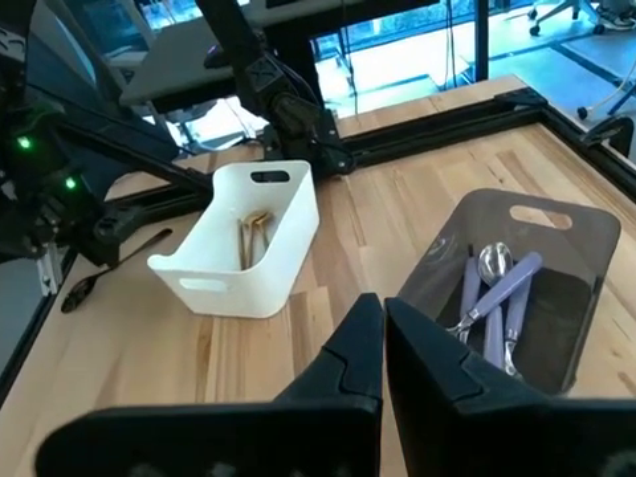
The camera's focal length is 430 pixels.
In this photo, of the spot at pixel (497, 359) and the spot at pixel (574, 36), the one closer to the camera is the spot at pixel (497, 359).
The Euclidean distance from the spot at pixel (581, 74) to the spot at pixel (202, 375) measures 2844 mm.
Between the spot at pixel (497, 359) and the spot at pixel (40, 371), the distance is 483 mm.
